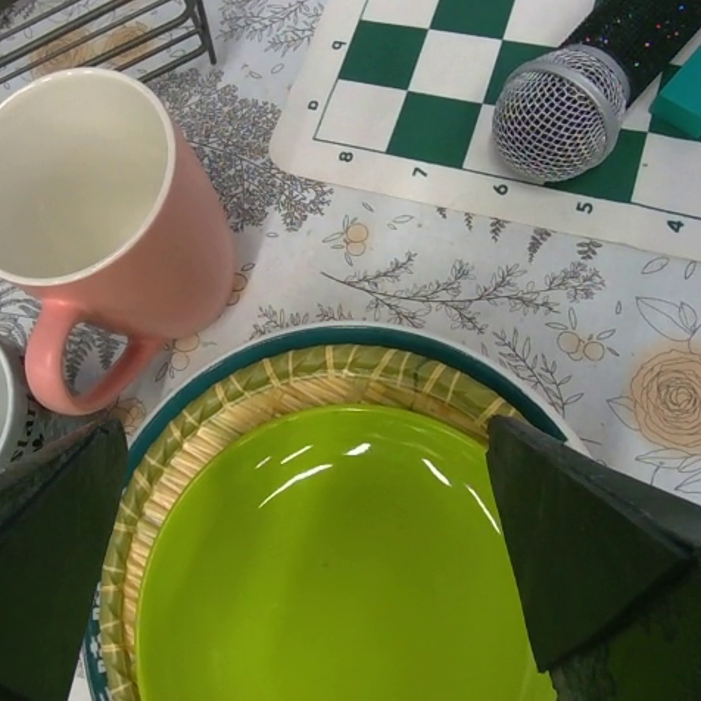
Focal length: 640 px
(1) Compared with the spot now at the image centre, does the pink mug seen at (x=92, y=218) slip out of the picture earlier or later when the camera turns right?
Solution: earlier
(2) Would a rightward sideways sweep of the gripper, in the camera's view, be the direction that could clip the handle seen at (x=61, y=317)?
Solution: no
(3) Would a gripper nudging the pink mug seen at (x=92, y=218) straight to the image's closest side edge push it left or right?
Solution: left
(4) Rotating the image by a full turn, which half holds the handle seen at (x=61, y=317), right or left?
Solution: left
